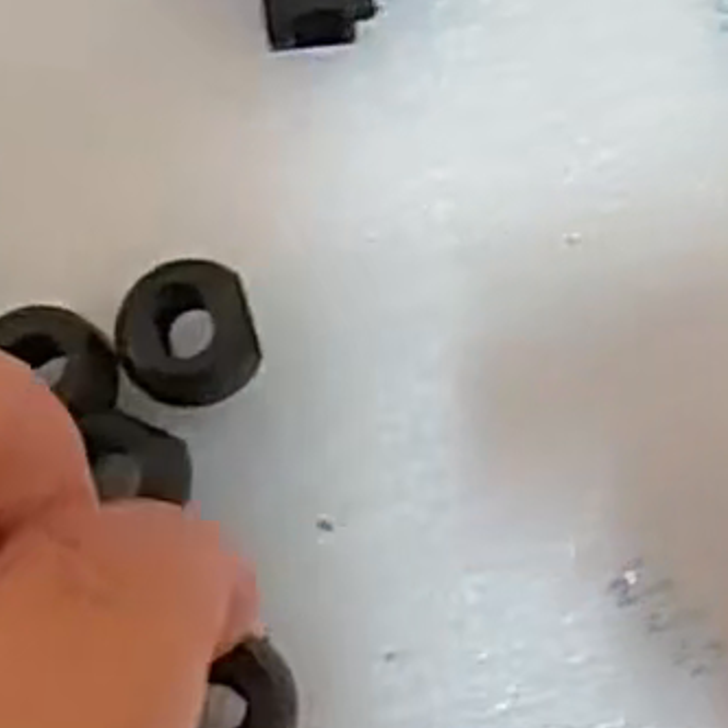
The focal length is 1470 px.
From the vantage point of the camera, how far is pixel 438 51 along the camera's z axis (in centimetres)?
19.8

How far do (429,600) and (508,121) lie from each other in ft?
0.210

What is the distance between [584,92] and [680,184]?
0.018 metres

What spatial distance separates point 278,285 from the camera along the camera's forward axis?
0.192 m

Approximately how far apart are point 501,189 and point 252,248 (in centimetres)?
3.4

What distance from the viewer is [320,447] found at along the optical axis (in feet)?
0.616

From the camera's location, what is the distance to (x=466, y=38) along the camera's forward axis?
198 millimetres

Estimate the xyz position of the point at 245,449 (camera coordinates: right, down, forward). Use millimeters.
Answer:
(-15, 11, 188)

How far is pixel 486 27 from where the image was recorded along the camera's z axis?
199mm

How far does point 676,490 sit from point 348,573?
4.2cm

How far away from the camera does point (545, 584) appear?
0.181 meters

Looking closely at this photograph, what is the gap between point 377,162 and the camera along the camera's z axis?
0.195m

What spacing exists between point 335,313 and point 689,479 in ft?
0.164

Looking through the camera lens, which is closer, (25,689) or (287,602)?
(25,689)

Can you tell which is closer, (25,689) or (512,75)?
(25,689)

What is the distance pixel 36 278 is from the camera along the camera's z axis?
0.191m

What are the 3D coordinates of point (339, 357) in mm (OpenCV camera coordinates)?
(-3, -1, 190)

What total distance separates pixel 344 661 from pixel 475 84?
77 mm

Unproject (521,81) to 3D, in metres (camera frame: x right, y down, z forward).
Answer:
(0.021, -0.038, 0.197)

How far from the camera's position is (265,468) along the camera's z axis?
18.7 cm

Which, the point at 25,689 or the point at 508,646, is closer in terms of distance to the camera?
the point at 25,689
